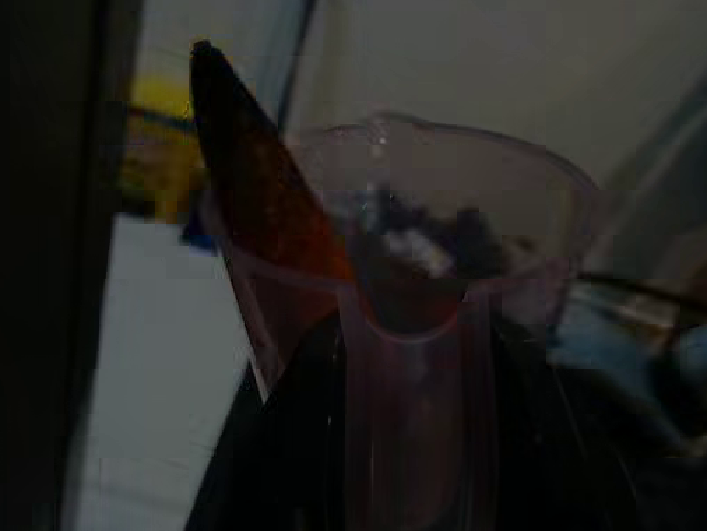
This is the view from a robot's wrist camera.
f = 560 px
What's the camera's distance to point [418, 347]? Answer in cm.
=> 9.1 centimeters
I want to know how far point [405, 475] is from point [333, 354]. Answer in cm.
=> 2.5 centimeters
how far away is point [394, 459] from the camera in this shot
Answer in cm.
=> 9.2 centimeters
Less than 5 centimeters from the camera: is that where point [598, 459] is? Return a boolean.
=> False
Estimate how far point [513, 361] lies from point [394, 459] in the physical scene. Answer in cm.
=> 2.6 centimeters
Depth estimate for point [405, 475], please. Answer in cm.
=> 9.2 centimeters
